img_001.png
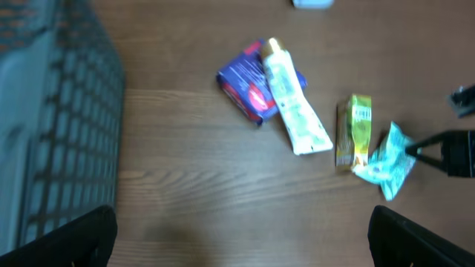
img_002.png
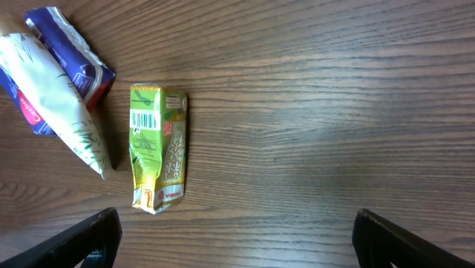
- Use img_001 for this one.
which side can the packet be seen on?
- Right
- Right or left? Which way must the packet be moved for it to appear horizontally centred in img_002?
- Right
